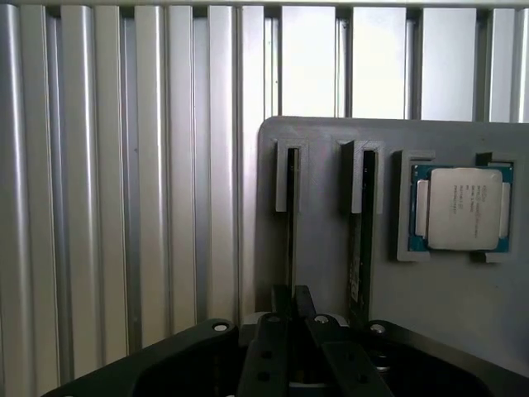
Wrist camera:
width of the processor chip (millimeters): 38
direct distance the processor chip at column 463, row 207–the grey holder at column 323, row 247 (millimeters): 73
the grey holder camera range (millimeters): 176
